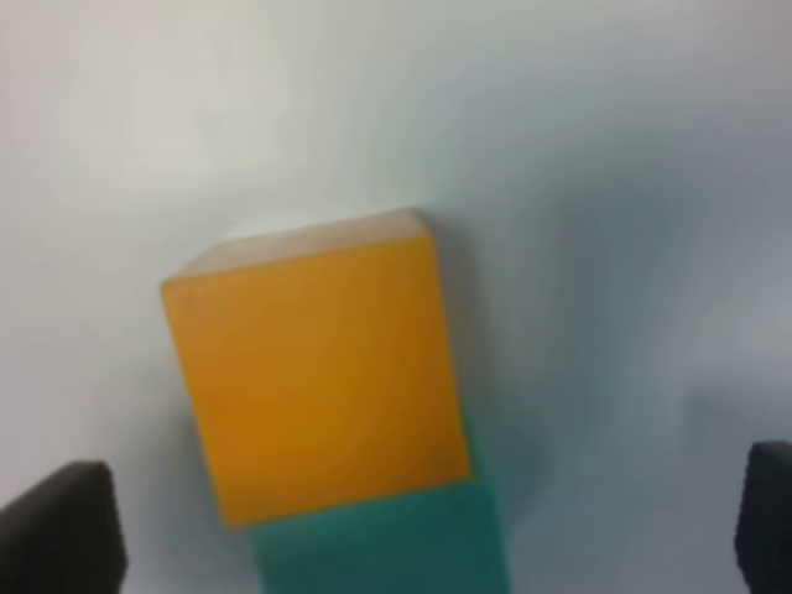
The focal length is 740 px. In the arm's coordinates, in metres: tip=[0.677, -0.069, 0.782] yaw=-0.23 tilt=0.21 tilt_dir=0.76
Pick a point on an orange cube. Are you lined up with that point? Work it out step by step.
Orange cube: at (309, 331)
Spot straight below the gripper: (391, 400)
Error right in the picture ≈ -0.018 m
Error up in the picture ≈ 0.027 m
Picture right, in the arm's axes = (cos(yaw), sin(yaw)) = (cos(-0.23), sin(-0.23)) = (0.974, -0.228)
Picture up, in the arm's axes = (-sin(yaw), cos(yaw)) = (0.228, 0.974)
Move = error right × picture right + error up × picture up = -0.018 × (0.974, -0.228) + 0.027 × (0.228, 0.974) = (-0.011, 0.030) m
Goal = tip + move = (0.677, -0.069) + (-0.011, 0.030) = (0.666, -0.039) m
Distance to move = √((-0.011)² + 0.030²) = 0.032 m
Lined up (within 0.02 m)? 0.032 ≥ 0.02, so no
